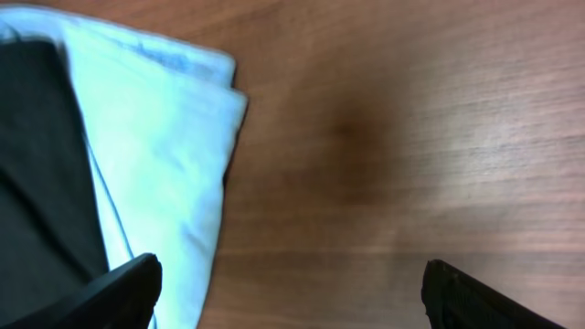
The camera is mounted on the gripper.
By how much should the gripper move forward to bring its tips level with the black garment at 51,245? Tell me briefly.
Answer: 74 mm or so.
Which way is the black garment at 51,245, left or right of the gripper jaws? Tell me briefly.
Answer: The black garment at 51,245? left.
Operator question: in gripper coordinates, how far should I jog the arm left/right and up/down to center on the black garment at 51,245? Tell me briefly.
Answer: Move 153 mm to the left and 55 mm down.
